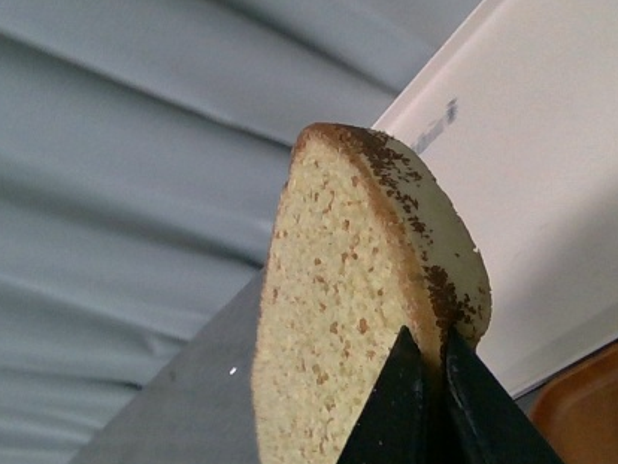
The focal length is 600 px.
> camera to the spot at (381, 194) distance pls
111 millimeters
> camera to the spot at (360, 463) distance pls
68 millimeters
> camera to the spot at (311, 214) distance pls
142 millimeters
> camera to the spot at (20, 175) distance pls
542 millimeters
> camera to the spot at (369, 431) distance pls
73 millimeters
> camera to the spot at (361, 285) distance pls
115 millimeters
